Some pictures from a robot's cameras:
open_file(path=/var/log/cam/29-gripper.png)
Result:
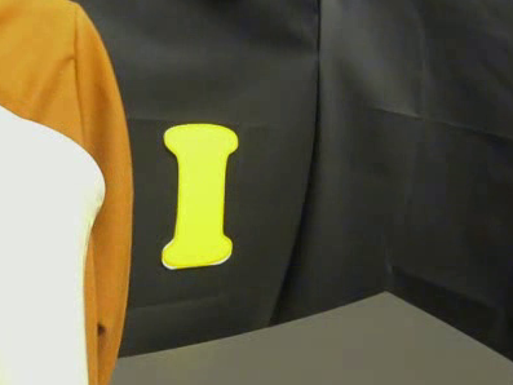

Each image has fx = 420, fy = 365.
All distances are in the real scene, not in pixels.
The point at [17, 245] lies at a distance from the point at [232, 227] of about 86 cm.
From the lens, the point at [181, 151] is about 81 cm away.
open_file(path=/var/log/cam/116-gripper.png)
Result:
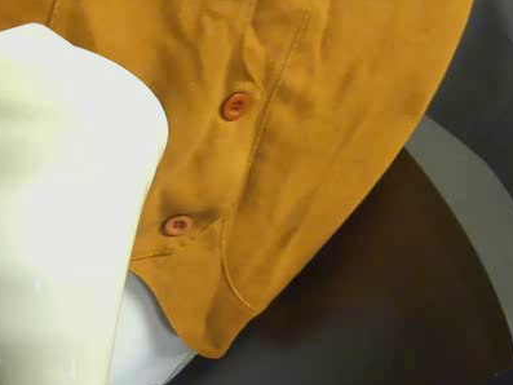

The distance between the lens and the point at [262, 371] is 31 cm.
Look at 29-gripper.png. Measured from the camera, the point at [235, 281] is 100 cm away.
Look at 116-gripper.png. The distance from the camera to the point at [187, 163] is 18 cm.
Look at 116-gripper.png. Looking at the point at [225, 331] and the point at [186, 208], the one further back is the point at [225, 331].
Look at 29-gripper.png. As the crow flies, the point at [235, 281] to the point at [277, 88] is 52 cm.
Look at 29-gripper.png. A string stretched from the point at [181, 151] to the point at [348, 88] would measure 52 cm.
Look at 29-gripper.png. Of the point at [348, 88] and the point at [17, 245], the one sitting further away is the point at [348, 88].
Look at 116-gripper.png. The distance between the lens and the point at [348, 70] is 20 cm.
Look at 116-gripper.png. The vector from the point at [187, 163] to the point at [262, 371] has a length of 22 cm.
